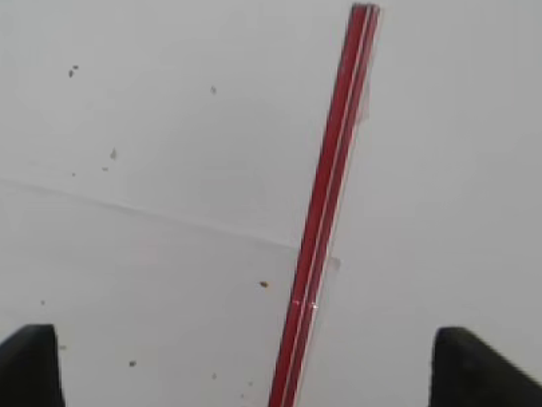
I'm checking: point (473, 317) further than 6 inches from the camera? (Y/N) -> Y
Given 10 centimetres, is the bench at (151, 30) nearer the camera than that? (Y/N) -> N
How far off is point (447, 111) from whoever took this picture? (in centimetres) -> 25.5 centimetres
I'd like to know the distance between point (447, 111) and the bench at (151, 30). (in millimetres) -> 117 millimetres
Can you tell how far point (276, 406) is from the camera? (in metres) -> 0.277 metres
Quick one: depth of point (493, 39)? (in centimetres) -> 25.0 centimetres
